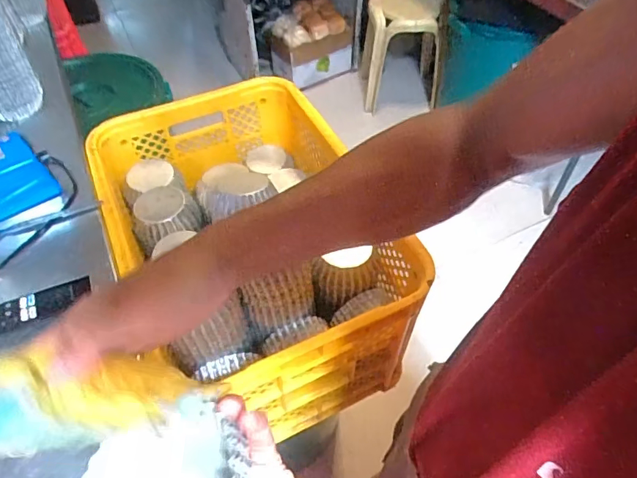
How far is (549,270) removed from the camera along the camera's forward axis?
24.0 centimetres

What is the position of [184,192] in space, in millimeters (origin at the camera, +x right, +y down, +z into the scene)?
(-216, -74, 751)

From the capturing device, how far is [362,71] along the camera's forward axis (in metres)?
2.364

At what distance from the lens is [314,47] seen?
83.57 inches

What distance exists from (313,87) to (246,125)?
152.5 cm

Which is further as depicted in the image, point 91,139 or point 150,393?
point 91,139

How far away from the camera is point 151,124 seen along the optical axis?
31.78 inches

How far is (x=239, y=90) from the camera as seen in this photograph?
835 mm

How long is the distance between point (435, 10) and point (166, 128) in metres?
1.420

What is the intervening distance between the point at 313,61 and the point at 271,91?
141.7 cm

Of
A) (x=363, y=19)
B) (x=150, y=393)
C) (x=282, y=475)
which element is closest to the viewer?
(x=150, y=393)

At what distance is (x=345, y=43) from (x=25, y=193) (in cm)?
182.4

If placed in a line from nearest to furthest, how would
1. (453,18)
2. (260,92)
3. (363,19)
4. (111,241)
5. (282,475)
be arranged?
(282,475), (111,241), (260,92), (453,18), (363,19)

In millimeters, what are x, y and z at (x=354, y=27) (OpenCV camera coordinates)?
(161, -953, 2096)

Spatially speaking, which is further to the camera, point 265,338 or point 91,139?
point 91,139

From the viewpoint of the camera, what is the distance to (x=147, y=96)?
1.394 metres

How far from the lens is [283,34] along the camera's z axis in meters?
2.180

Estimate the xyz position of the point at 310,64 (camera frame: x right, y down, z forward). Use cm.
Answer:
(-3.8, -81.3, 216.8)

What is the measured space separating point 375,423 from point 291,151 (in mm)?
736

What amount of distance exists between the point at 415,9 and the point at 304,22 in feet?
1.660

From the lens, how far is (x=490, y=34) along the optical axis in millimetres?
1623

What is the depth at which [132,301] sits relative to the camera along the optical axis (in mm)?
267

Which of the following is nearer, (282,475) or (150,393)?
(150,393)
